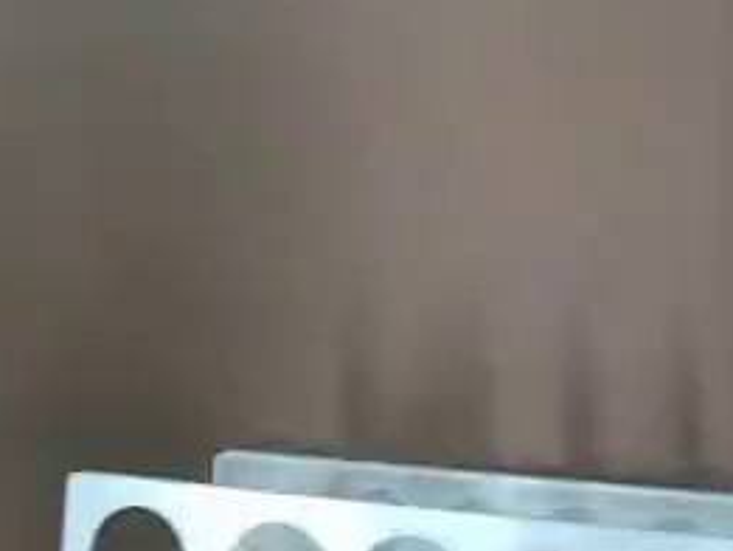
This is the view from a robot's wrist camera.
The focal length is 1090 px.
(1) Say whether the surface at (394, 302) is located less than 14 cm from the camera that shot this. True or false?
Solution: false
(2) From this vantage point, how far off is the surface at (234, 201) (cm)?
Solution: The range from the camera to the surface at (234, 201) is 33.9 cm.
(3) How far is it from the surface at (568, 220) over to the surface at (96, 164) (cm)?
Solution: Measured in 3D, the distance from the surface at (568, 220) to the surface at (96, 164) is 15.1 cm.
